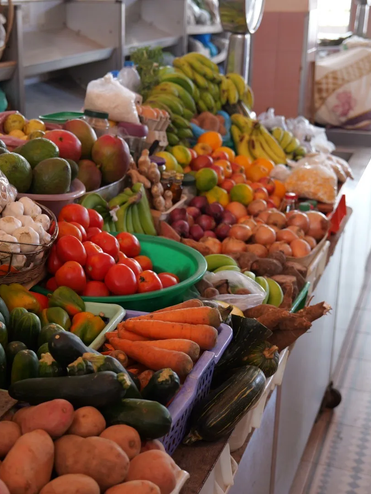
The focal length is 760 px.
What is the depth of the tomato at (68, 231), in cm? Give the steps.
Edges: (58, 232), (82, 235)
Actual size ≈ 5.5 cm
Apparent size = √((82 − 58)² + (235 − 232)²) = 24 px
Distance from the camera = focal length × actual size / apparent size = 760 × 5.5 / 24 = 174.2 cm
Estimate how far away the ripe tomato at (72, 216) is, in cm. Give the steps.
Edges: (58, 215), (89, 223)
Actual size ≈ 7.3 cm
Apparent size = √((89 − 58)² + (223 − 215)²) = 32 px
Distance from the camera = focal length × actual size / apparent size = 760 × 7.3 / 32 = 173.4 cm
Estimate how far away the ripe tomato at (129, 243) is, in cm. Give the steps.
Edges: (124, 231), (132, 257)
Actual size ≈ 6.6 cm
Apparent size = √((132 − 124)² + (257 − 231)²) = 27 px
Distance from the camera = focal length × actual size / apparent size = 760 × 6.6 / 27 = 185.8 cm
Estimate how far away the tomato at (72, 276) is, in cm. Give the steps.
Edges: (75, 261), (75, 291)
Actual size ≈ 6.5 cm
Apparent size = 291 − 261 = 30 px
Distance from the camera = focal length × actual size / apparent size = 760 × 6.5 / 30 = 164.7 cm
